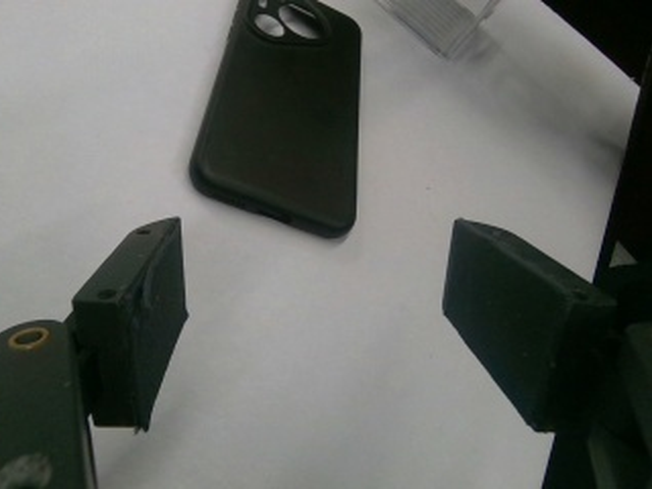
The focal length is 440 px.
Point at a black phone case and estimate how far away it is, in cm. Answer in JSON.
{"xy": [276, 151], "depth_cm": 20.0}
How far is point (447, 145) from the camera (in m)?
0.27
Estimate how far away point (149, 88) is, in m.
0.20
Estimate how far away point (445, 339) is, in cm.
20.3
